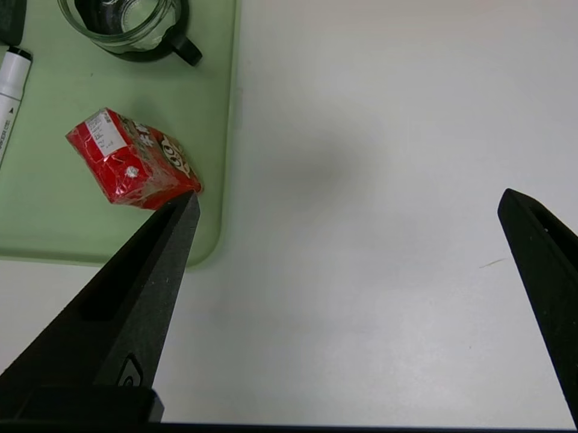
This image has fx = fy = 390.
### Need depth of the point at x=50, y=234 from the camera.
~12.2 inches

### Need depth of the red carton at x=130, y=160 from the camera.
~8.3 inches

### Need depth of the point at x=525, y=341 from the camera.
~10.6 inches

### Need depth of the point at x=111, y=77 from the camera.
~12.3 inches

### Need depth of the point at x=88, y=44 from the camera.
~12.5 inches

